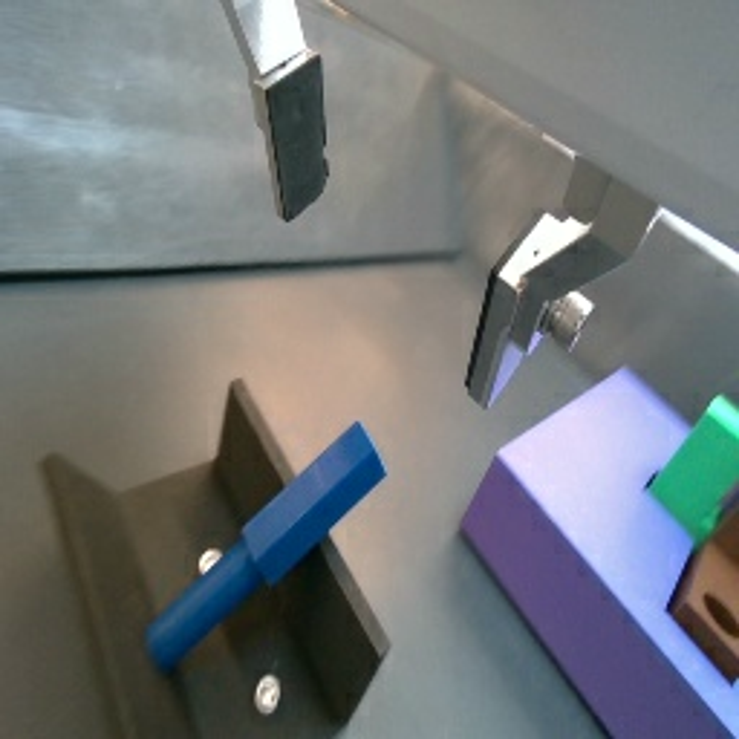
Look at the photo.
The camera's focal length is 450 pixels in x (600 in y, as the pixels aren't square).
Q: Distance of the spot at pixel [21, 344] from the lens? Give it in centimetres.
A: About 25.2 cm.
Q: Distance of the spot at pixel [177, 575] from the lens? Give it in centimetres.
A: About 19.7 cm.
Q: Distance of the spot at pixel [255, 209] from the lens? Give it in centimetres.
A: About 39.4 cm.
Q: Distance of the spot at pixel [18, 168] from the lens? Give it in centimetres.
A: About 28.1 cm.
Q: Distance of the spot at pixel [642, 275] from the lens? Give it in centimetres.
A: About 47.4 cm.
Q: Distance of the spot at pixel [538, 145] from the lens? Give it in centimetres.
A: About 54.3 cm.
